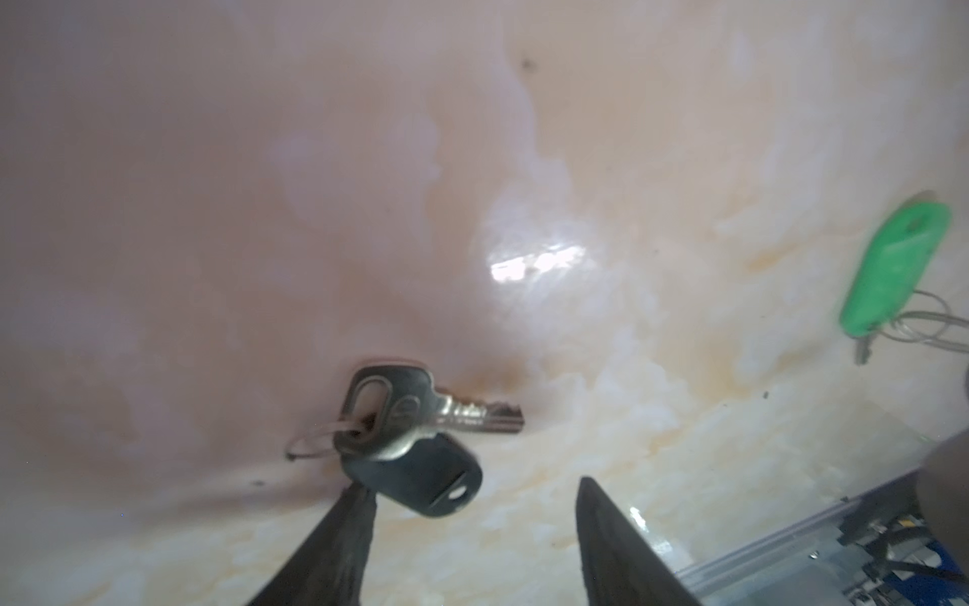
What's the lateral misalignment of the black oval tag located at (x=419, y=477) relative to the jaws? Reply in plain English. The horizontal offset in the image from the tool tip to the black oval tag located at (x=419, y=477) is 1.3 centimeters to the left.
